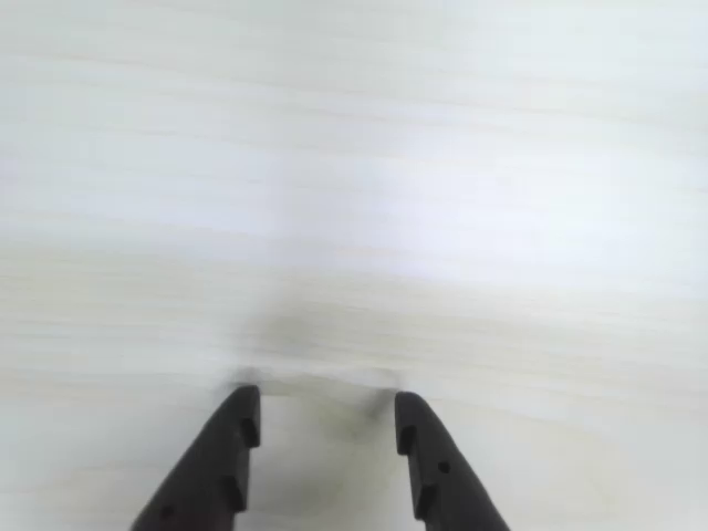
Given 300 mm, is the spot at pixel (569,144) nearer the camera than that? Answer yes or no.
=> yes
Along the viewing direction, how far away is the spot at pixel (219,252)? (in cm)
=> 12.0 cm
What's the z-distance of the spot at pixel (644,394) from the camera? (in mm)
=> 123 mm
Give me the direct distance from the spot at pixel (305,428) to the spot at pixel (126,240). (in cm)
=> 8.1 cm
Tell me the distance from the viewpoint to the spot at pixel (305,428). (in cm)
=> 12.1 cm
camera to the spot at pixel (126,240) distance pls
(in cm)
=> 11.9 cm
